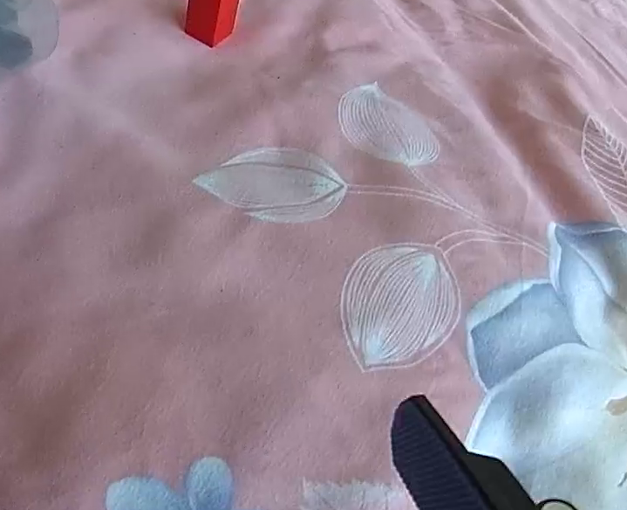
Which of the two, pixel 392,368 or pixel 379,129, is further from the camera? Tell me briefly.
Pixel 379,129, I'd say.
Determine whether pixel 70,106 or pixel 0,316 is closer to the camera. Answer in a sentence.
Pixel 0,316 is nearer the lens.
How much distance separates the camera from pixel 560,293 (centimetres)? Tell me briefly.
Depth: 20.8 centimetres.
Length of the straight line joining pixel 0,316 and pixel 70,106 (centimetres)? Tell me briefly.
About 10.8 centimetres apart.
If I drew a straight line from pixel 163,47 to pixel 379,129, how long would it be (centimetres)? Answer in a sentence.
It comes to 11.8 centimetres.
